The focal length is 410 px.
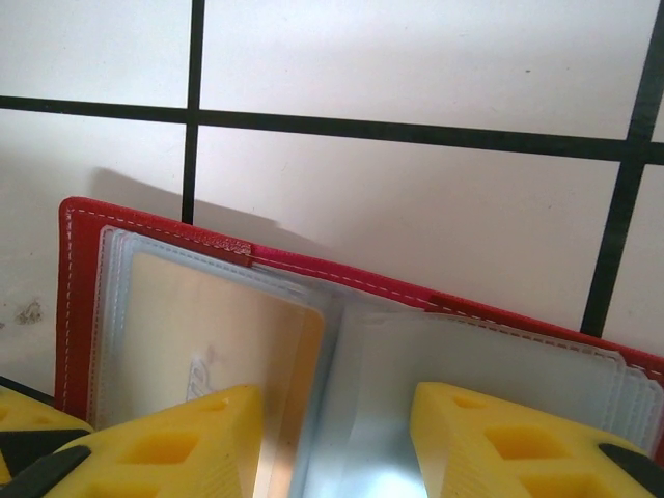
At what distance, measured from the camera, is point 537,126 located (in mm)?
80

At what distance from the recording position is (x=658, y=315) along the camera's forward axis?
7.7 cm

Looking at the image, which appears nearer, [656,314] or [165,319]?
[656,314]

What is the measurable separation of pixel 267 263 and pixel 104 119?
68 mm

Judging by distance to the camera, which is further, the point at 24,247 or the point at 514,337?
the point at 24,247

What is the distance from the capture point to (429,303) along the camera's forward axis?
0.089 m

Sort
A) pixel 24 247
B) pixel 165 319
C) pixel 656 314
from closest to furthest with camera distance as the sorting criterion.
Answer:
pixel 656 314 < pixel 165 319 < pixel 24 247

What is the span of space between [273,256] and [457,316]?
0.044 m

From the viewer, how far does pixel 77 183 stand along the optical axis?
0.409 feet

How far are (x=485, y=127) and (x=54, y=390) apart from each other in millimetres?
145

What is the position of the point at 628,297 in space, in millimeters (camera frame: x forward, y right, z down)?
(78, 57, 8)

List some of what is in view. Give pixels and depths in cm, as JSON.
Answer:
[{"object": "holder", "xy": [78, 301], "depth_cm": 11.7}, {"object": "tan card", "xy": [208, 322], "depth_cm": 10.0}]

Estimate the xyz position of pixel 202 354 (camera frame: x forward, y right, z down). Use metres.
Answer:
(0.102, -0.032, 0.025)

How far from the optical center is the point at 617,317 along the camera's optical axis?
80 millimetres

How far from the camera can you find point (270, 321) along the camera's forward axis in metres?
0.093

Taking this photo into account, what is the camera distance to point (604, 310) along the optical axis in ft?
0.263

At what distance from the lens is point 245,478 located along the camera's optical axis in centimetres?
8.0
